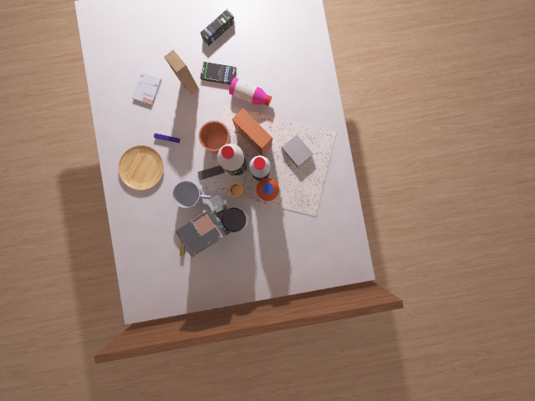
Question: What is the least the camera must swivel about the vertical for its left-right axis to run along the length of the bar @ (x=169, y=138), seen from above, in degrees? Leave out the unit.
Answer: 12

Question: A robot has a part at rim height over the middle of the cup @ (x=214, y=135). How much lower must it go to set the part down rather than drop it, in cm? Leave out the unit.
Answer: 7

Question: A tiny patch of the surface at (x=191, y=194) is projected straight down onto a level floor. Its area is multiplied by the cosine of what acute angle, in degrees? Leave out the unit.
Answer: 0

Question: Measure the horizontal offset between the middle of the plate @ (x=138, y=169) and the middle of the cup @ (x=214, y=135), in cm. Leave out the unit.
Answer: 25

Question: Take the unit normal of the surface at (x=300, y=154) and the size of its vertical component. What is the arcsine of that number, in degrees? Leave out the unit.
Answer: 90

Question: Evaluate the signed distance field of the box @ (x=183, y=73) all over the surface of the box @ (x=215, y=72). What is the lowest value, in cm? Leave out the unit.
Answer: 2

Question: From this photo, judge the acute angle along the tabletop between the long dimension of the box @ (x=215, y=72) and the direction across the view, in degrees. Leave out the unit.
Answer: 9

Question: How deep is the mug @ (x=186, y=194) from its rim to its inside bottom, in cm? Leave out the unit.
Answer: 6

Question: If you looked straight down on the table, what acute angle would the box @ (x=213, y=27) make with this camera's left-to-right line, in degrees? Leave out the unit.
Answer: 43

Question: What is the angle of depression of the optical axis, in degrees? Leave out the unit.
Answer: 88

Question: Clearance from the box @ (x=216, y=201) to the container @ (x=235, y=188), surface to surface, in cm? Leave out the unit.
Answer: 3

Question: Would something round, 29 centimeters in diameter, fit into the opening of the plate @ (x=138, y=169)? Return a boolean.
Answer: false

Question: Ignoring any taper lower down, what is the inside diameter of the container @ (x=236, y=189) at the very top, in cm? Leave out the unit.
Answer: 4

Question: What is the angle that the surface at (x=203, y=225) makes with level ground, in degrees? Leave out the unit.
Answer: 0

